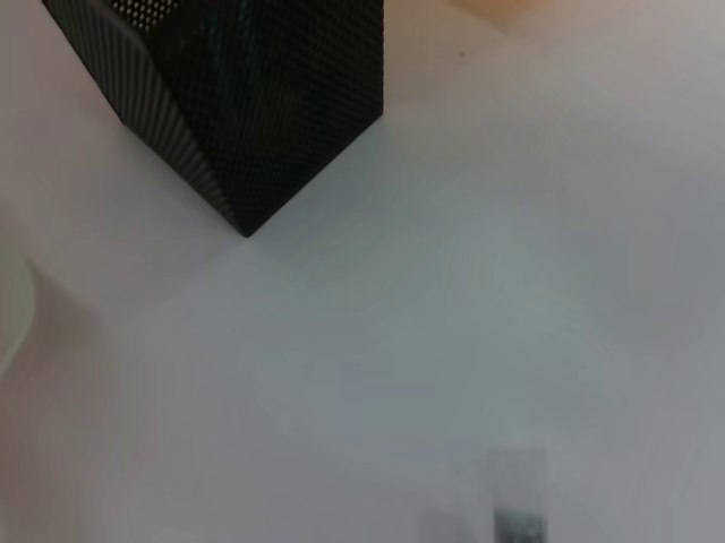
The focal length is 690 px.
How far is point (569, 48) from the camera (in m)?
0.26
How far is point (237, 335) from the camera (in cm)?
23.0
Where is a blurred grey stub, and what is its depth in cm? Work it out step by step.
Location: (519, 503)
Edges: (493, 496), (545, 495)
Apparent size = √((545 - 493)² + (496 - 495)²) = 52 px
True size ≈ 1.6 cm
Depth = focal length × true size / apparent size = 690 × 1.6 / 52 = 21.2 cm
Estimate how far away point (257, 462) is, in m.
0.22
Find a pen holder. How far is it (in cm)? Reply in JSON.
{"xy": [261, 102], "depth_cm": 18.9}
